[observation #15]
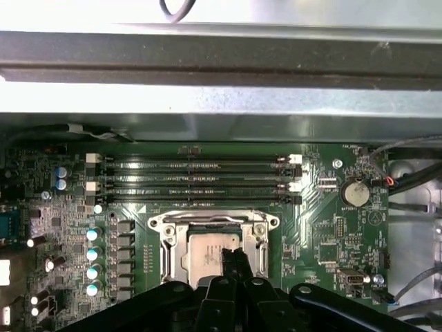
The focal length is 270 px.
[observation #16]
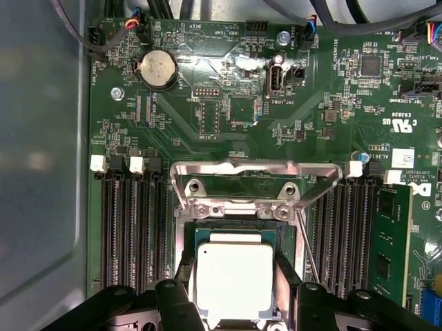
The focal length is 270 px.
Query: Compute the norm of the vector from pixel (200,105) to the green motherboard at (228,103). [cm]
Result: 1.6 centimeters
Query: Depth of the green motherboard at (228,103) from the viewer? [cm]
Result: 16.0 centimeters
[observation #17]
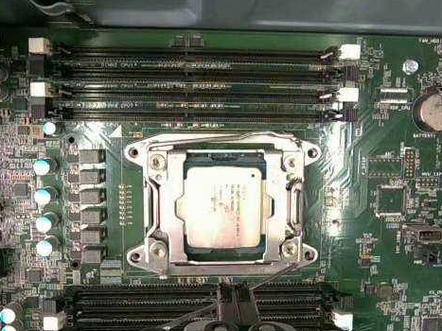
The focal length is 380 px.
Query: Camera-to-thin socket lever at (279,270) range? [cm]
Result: 20.7 centimeters
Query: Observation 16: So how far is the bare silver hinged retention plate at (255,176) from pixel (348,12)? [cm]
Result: 11.8 centimeters
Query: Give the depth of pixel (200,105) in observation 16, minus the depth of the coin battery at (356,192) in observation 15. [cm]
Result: -5.8 centimeters
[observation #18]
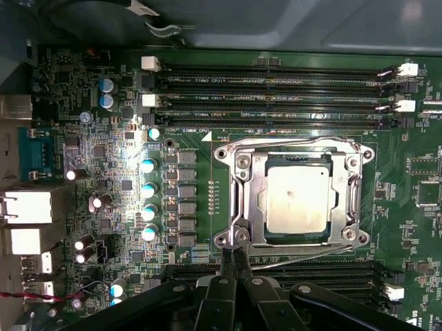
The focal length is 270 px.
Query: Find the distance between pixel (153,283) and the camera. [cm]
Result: 16.6 centimeters
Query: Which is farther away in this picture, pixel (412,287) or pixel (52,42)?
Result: pixel (412,287)
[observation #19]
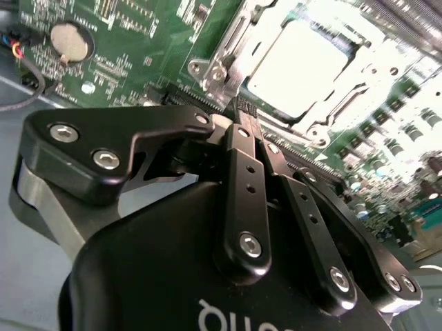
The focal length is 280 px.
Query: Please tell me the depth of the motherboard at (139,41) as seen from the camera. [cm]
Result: 15.2 centimeters
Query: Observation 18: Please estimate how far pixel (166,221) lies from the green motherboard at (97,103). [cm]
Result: 8.5 centimeters
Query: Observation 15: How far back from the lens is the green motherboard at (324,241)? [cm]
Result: 22.3 centimeters
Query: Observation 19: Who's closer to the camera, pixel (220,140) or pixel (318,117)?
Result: pixel (220,140)
